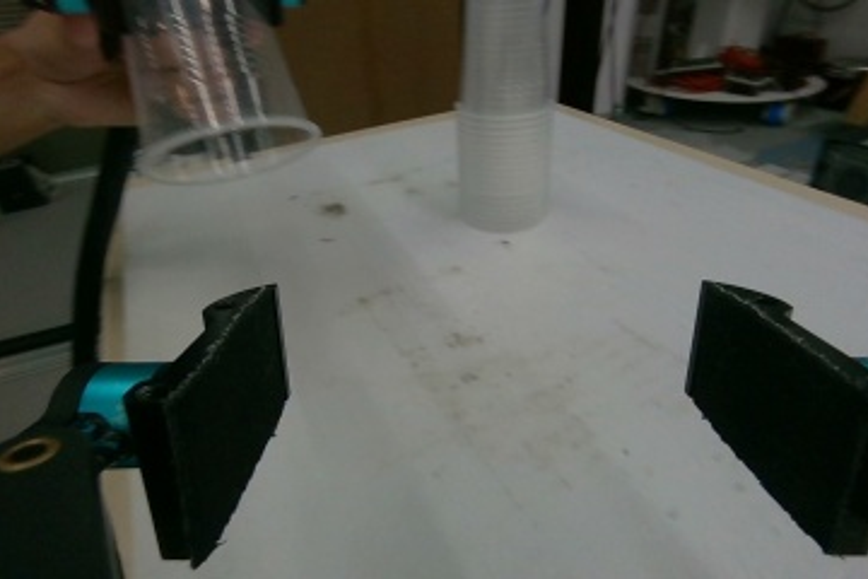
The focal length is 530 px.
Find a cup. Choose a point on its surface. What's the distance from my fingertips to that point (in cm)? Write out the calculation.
Where the fingertips would meet: at (472, 319), depth ~ 11.2 cm
Cup: at (203, 126), depth ~ 18.2 cm
Ahead = object depth - fingertip depth = 18.2 - 11.2 = 7.0 cm
Right of the fingertips ~ -8.8 cm
Down from the fingertips ~ -6.3 cm
Straight-line distance = sqrt(ahead**2 + right**2 + down**2) = sqrt(7.0**2 + (-8.8)**2 + (-6.3)**2) = 12.9 cm
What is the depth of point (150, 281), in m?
0.373
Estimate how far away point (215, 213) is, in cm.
46.1
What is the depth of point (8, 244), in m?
2.135
